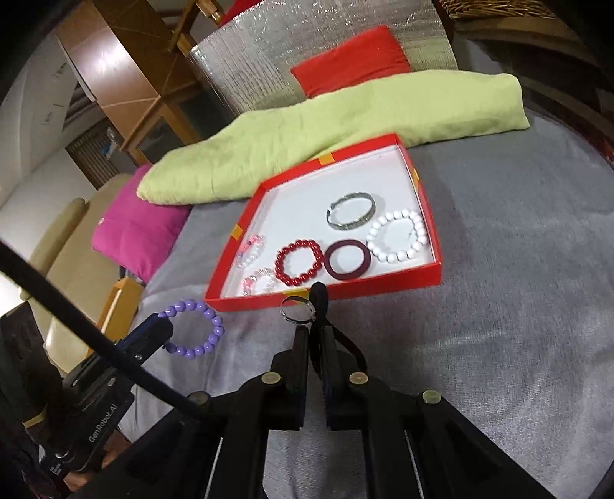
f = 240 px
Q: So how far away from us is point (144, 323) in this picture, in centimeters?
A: 15.1 centimeters
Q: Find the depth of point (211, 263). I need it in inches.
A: 15.1 inches
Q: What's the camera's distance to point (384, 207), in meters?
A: 0.259 meters
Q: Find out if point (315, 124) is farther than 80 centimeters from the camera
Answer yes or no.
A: No
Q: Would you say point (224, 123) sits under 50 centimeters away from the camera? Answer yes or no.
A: No
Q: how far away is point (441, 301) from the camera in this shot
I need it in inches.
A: 6.6 inches
